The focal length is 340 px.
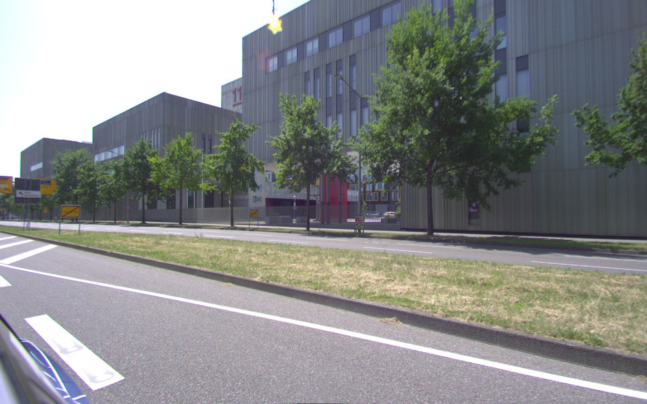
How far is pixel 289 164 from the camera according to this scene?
85.1 ft

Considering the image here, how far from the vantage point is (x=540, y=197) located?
868 inches

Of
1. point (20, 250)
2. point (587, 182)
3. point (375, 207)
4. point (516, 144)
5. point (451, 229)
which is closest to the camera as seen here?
point (20, 250)

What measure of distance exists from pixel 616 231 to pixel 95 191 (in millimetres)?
66832

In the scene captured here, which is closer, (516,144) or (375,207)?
(516,144)

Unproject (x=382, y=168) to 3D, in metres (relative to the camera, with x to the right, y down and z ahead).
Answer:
(4.09, -2.00, 21.36)

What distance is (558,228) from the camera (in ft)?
70.0

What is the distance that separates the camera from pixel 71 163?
62552 millimetres

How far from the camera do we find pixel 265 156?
39.9m

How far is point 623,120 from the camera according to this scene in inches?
632

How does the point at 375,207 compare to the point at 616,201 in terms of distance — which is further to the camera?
the point at 375,207

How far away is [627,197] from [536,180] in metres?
4.54

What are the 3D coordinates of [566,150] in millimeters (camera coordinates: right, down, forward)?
(15627, -3069, 21157)

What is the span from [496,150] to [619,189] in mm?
9450

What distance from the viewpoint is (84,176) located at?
5738 cm

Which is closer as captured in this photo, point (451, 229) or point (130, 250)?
point (130, 250)

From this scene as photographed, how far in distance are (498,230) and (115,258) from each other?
23.0m

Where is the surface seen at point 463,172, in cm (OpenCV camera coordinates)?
(939, -180, 2176)

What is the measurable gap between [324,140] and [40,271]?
2061 centimetres

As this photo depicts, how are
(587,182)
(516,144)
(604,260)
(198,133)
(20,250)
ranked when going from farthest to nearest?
(198,133) → (587,182) → (516,144) → (20,250) → (604,260)

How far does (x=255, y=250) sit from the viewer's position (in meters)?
10.3

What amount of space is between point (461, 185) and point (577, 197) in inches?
289

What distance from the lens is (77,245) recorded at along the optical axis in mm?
13195
